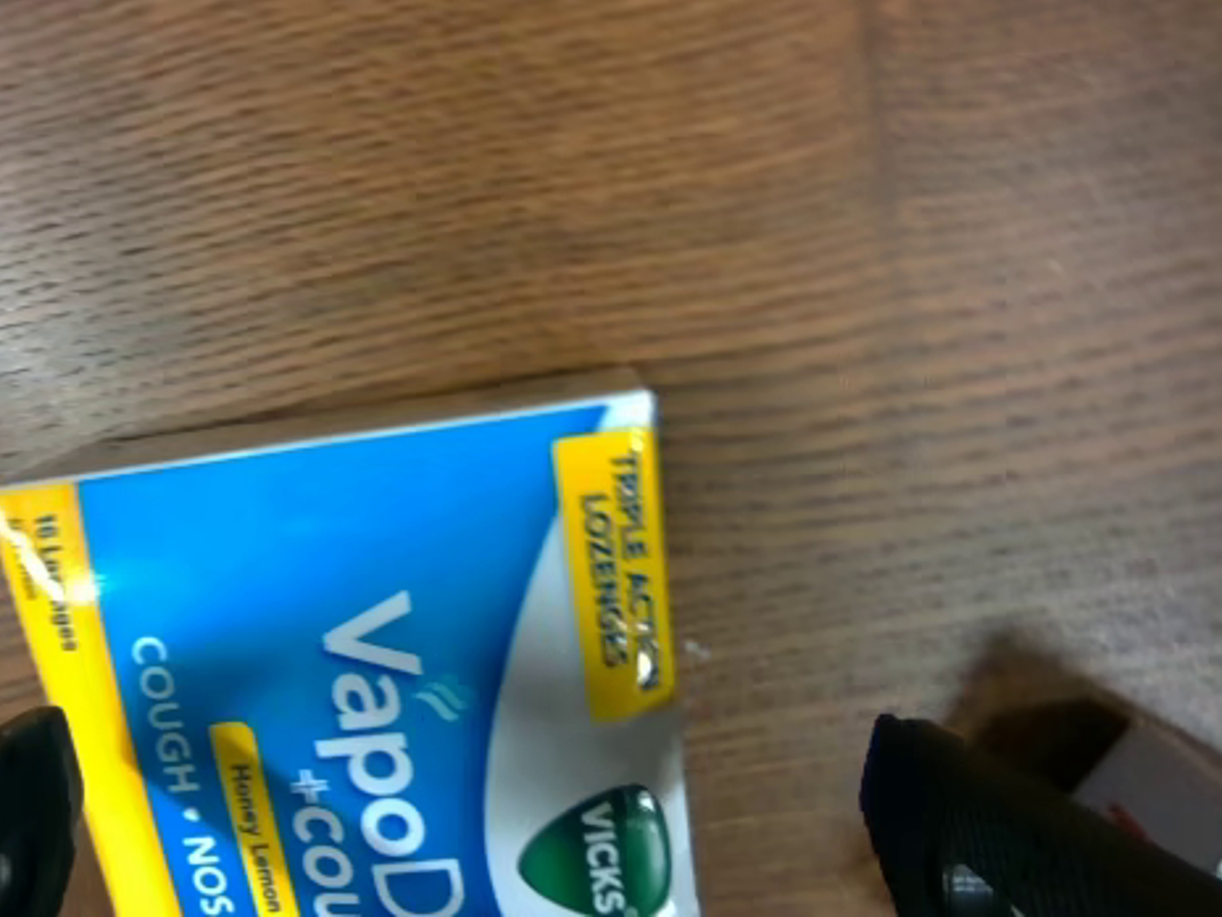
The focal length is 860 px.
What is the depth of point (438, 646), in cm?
10.0
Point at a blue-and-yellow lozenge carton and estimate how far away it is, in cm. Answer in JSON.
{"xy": [346, 599], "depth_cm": 9.9}
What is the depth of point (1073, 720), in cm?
13.0
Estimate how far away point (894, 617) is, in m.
0.128
